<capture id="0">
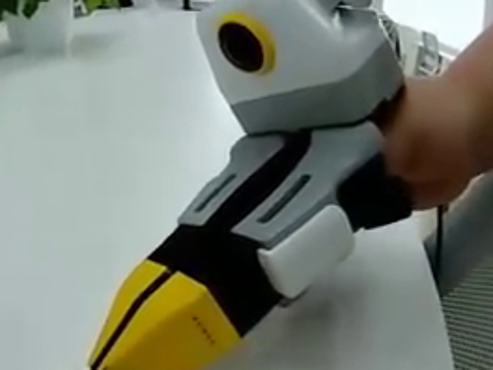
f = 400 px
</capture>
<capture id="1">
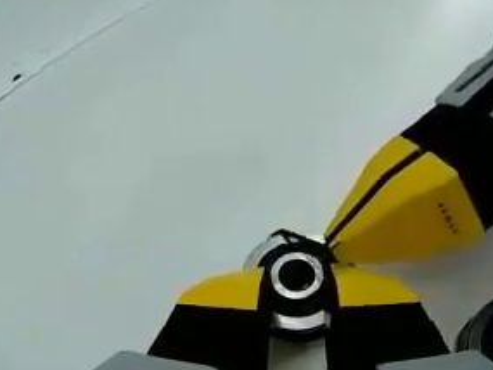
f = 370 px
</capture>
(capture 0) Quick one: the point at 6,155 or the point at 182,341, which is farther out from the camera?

The point at 6,155.

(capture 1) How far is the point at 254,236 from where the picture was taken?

About 16.9 centimeters.

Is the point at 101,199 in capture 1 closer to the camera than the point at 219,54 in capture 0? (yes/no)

No.

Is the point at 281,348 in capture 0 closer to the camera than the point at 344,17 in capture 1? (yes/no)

Yes.

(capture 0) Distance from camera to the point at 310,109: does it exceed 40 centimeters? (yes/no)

No.

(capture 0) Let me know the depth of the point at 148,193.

About 27.0 centimeters.

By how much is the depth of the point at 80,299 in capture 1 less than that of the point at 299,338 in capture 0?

2.6 centimeters.

